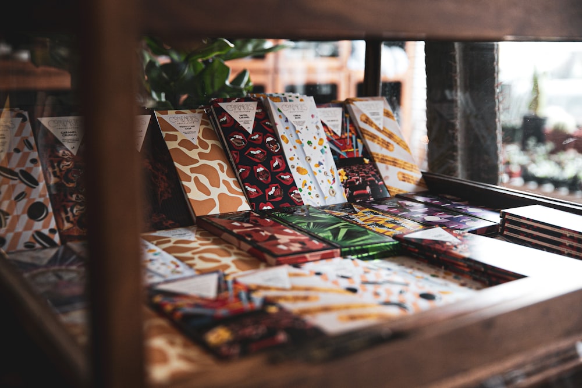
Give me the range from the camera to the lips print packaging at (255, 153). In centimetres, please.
~100 cm

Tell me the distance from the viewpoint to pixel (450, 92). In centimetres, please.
~128 cm

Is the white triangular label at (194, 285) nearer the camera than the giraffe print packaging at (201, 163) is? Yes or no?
yes

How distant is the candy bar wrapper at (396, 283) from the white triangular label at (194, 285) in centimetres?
~19 cm

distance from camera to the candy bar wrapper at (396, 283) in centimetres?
~77 cm

